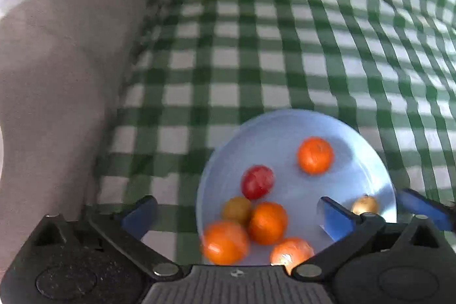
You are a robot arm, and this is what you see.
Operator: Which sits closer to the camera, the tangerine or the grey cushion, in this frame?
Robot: the grey cushion
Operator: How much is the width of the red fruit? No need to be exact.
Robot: 29 mm
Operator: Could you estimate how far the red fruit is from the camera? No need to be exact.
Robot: 212 mm
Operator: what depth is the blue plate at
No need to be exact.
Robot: 235 mm
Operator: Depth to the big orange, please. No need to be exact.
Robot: 166 mm
